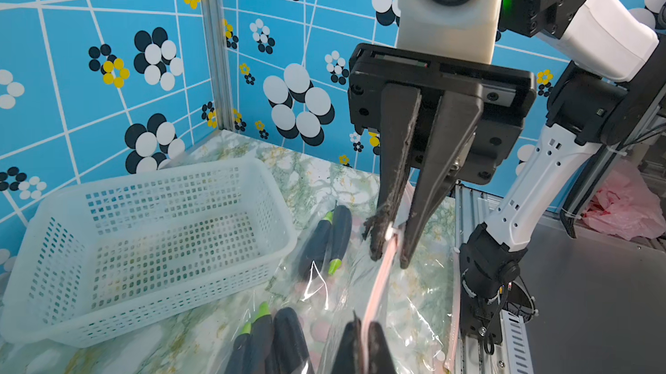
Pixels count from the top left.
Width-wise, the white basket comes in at 25.5 centimeters.
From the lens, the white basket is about 56.5 centimeters away.
